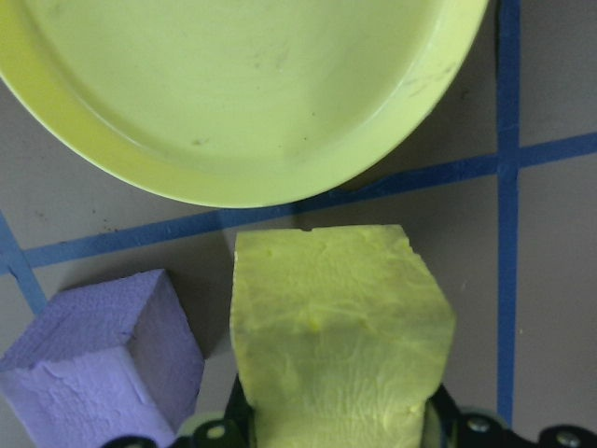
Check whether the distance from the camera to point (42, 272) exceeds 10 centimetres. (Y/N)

Y

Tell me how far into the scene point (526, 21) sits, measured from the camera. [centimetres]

18.9 centimetres

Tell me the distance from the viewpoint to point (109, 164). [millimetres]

183 millimetres

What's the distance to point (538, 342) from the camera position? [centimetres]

26.6 centimetres

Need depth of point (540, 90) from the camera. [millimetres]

202 millimetres

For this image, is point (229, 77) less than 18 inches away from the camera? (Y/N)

Y

